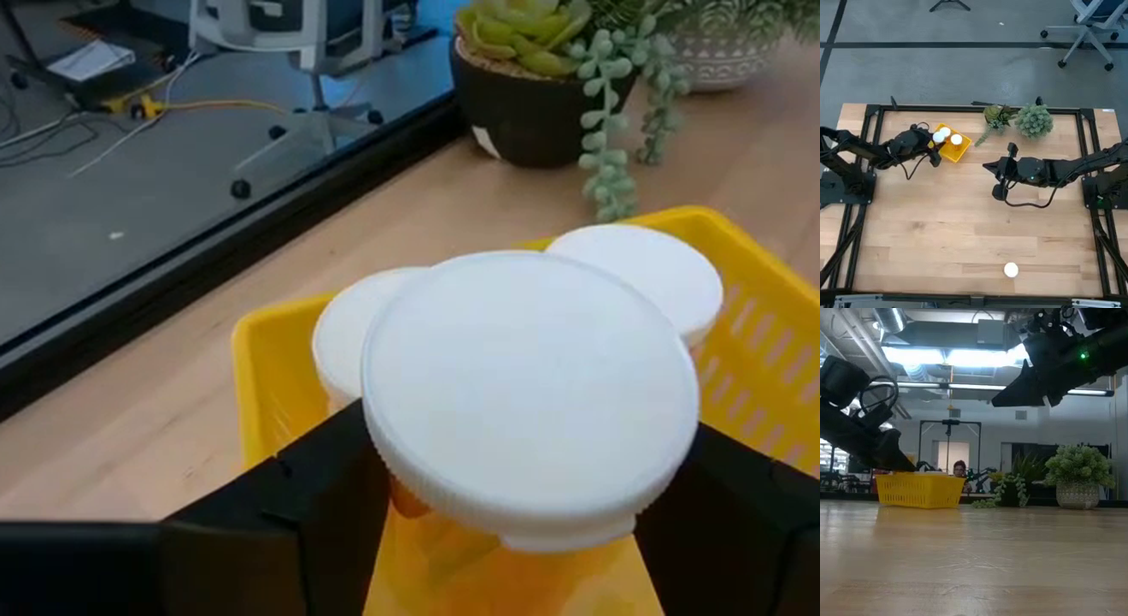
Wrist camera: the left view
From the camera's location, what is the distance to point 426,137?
1.058 feet

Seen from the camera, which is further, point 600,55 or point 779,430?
point 600,55

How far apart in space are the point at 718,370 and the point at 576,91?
15.2 cm

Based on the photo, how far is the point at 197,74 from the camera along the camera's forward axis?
279.9 centimetres

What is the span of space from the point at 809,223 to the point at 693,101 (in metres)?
0.141

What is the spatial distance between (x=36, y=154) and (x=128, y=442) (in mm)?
2592

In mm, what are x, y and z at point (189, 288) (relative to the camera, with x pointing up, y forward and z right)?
(8, 243, -94)

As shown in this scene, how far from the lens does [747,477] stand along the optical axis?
0.214ft

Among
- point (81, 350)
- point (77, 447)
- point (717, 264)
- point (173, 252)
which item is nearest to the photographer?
point (717, 264)

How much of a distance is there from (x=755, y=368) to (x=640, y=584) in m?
0.070

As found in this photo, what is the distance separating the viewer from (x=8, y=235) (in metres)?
1.860

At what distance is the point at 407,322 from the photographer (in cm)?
7.7

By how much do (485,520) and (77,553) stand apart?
0.038 metres

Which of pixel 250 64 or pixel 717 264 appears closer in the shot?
pixel 717 264

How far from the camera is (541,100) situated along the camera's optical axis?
26.5 cm

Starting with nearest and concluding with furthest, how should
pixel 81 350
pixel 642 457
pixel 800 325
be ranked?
1. pixel 642 457
2. pixel 800 325
3. pixel 81 350

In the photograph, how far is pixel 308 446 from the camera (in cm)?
7.9

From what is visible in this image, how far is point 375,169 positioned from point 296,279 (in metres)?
0.088

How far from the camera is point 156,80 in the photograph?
8.908ft

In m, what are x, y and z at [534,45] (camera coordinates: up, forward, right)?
(0.124, 0.259, 0.059)

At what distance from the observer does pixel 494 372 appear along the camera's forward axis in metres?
0.070

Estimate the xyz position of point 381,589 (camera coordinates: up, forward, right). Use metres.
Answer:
(-0.072, 0.140, -0.007)

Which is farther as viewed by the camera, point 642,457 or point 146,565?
point 642,457
